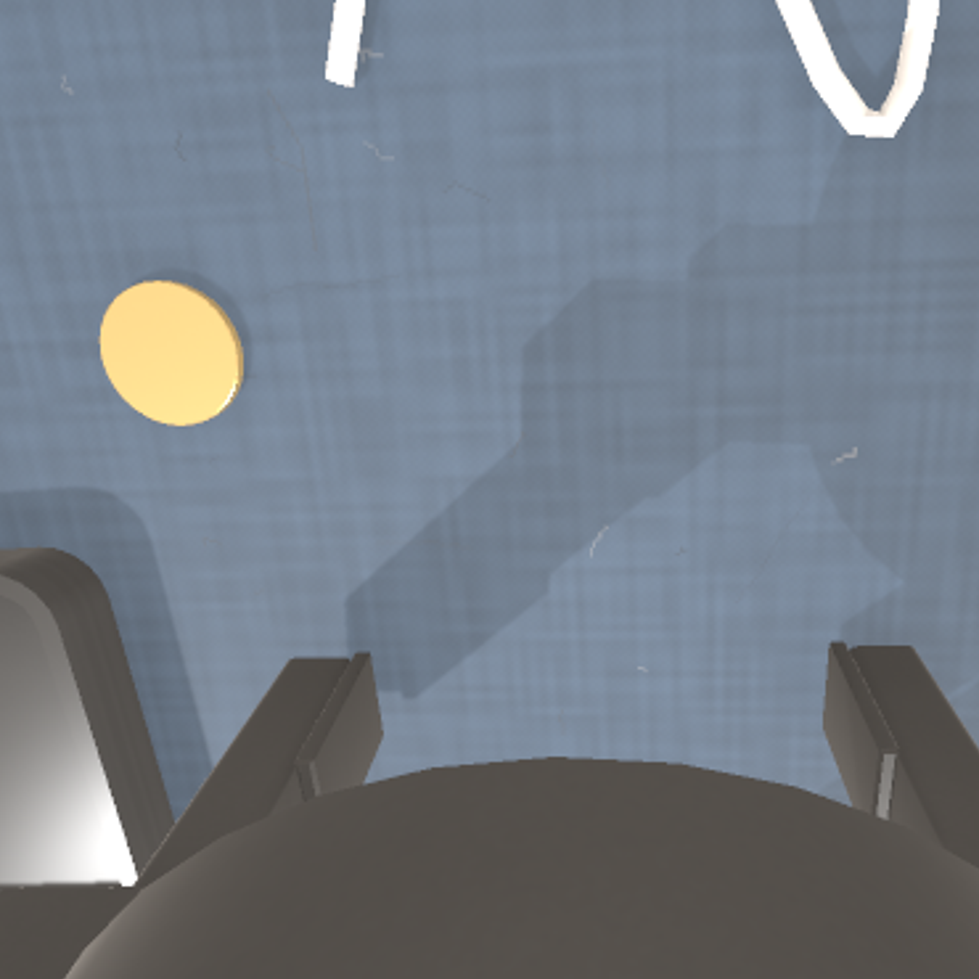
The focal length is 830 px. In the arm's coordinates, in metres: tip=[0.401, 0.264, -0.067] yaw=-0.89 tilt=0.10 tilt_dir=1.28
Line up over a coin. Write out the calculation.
Coin: pixel (170, 353)
Going straight down, the gripper lands at: (601, 678)
Gap right in the image ≈ -0.060 m
Gap up in the image ≈ 0.053 m
Image right, in the arm's axes = (cos(yaw), sin(yaw)) = (cos(-0.89), sin(-0.89)) = (0.629, -0.777)
Image up, in the arm's axes = (-sin(yaw), cos(yaw)) = (0.777, 0.629)
Move = gap right * image right + gap up * image up = -0.060 * (0.629, -0.777) + 0.053 * (0.777, 0.629) = (0.003, 0.080) m
New position = tip + move = (0.401, 0.264) + (0.003, 0.080) = (0.404, 0.344) m
Distance to move = sqrt(0.003^2 + 0.080^2) = 0.080 m
Lined up before the move (within 0.02 m)? 0.080 >= 0.02, so no
